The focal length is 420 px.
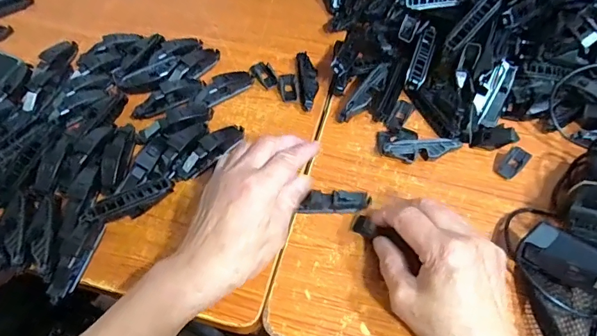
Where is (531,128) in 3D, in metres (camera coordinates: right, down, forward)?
(0.247, -0.042, 0.448)

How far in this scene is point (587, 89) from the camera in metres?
0.434

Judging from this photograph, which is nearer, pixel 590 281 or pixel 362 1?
pixel 590 281

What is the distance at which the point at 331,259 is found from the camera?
0.369 m

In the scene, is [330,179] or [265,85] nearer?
[330,179]

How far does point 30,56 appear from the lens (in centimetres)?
49.4

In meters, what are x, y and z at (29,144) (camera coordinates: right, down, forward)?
(-0.262, -0.023, 0.412)

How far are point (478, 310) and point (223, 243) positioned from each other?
18.3 centimetres

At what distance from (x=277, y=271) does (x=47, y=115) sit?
0.964ft

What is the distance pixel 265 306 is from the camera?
0.347 meters

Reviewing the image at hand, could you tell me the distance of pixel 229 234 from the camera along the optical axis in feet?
1.023

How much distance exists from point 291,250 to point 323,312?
0.060m

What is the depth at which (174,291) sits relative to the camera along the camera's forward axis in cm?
30.1

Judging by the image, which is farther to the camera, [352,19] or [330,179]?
[352,19]

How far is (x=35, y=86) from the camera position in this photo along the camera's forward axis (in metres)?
0.466

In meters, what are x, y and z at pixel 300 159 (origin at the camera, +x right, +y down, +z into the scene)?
(0.001, -0.007, 0.355)

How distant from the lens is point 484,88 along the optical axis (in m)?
0.436

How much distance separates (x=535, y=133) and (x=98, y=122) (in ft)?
1.493

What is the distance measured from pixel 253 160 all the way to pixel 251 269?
0.281ft

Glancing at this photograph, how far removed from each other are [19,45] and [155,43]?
0.565 ft

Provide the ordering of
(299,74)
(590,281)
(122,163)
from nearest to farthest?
(590,281), (122,163), (299,74)

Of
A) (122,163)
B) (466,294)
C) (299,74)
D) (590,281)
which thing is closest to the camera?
(466,294)

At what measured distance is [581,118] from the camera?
0.450 meters
